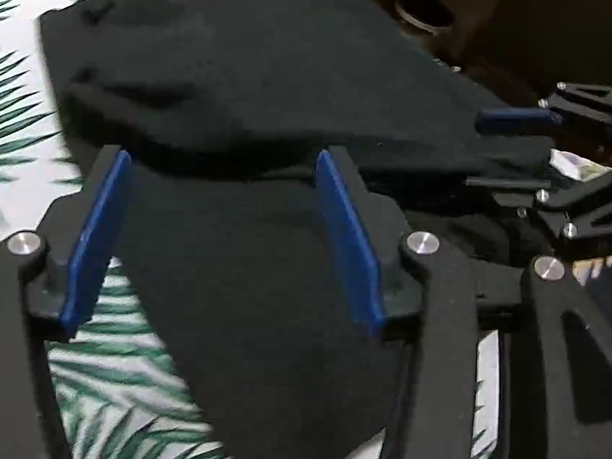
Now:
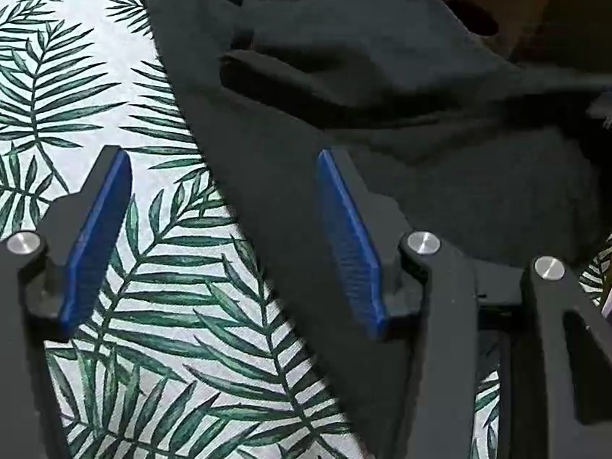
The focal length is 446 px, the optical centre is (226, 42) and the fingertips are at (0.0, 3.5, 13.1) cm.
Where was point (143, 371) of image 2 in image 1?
[84, 399]
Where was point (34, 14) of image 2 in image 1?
out of view
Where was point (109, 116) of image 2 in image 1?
[42, 148]
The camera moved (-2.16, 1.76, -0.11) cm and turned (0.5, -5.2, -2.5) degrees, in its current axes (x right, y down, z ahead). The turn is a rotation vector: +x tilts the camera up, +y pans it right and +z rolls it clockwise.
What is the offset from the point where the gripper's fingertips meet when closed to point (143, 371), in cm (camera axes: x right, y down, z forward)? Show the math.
In image 1: (84, 399)
Lens distortion: too large to triangulate
Estimated depth ≈ 14.6 cm
Right of the camera ≈ -3.4 cm
Down from the camera ≈ 13.7 cm
From the fingertips = (right, down, depth) - fingertips = (-3.4, 13.7, 14.6) - (0.0, 3.5, 13.1) = (-3.4, 10.2, 1.5) cm
Would closing now pinch that exact spot? no
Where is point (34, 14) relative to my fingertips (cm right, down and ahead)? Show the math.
In image 1: out of view, so can't triangulate
Estimated depth ≈ 33.0 cm
Right of the camera ≈ -15.2 cm
Down from the camera ≈ -2.3 cm
From the fingertips = (right, down, depth) - fingertips = (-15.2, -2.3, 33.0) - (0.0, 3.5, 13.1) = (-15.2, -5.8, 19.9) cm
Would closing now pinch that exact spot? no
